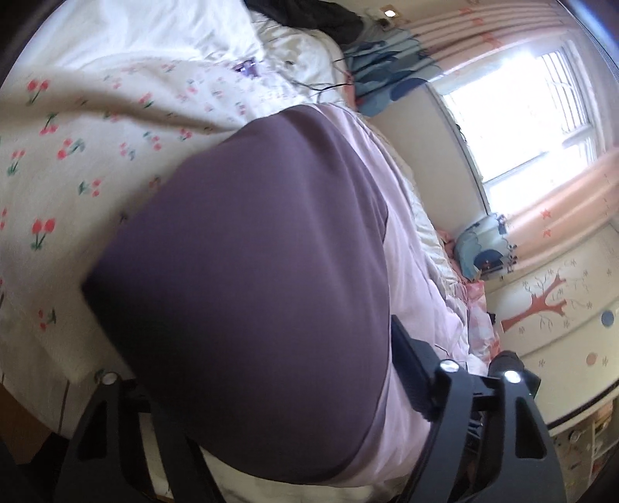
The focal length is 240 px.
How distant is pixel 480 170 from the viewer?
3.927 feet

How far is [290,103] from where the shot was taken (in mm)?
474

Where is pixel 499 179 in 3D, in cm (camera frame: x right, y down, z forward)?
(123.6, -52.8, 112.7)

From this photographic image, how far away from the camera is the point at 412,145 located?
1.05 m

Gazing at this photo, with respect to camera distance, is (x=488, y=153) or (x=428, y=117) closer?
(x=428, y=117)

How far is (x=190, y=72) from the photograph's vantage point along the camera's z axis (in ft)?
0.49

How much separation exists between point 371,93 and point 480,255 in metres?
1.17

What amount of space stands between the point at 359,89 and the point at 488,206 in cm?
103.6

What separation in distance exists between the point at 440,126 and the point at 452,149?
0.477 ft

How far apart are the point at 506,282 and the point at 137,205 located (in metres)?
2.18

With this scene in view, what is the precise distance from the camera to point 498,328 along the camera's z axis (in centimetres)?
134.2

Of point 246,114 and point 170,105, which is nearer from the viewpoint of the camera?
point 170,105

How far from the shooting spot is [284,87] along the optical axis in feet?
1.50

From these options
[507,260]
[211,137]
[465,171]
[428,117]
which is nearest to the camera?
[211,137]

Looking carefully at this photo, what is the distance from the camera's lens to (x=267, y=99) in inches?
12.89

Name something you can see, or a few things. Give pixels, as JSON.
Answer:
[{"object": "window", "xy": [533, 115]}, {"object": "white floral sheet", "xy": [69, 163]}, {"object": "garment", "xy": [252, 290]}, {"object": "painted cabinet", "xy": [560, 317]}]

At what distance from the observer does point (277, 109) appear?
351mm

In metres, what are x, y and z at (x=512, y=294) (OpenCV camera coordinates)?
(1.618, 0.276, 1.377)
